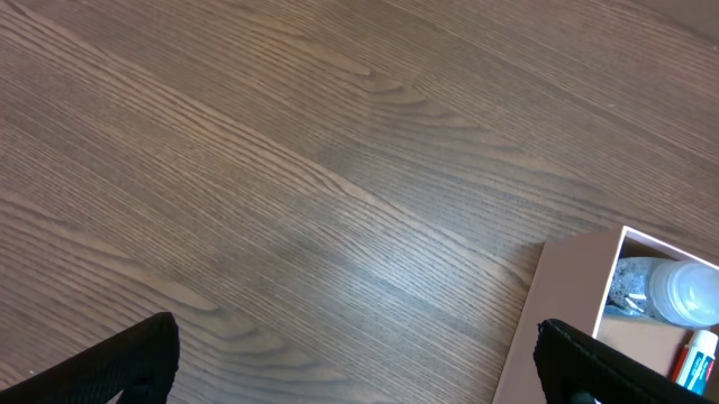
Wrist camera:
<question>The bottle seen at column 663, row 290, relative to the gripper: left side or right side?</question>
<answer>Right.</answer>
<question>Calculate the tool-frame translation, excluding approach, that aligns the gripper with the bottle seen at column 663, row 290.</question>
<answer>Right 20.2 centimeters, then down 8.6 centimeters.</answer>
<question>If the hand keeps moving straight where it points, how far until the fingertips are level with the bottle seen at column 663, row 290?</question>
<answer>12.1 centimeters.</answer>
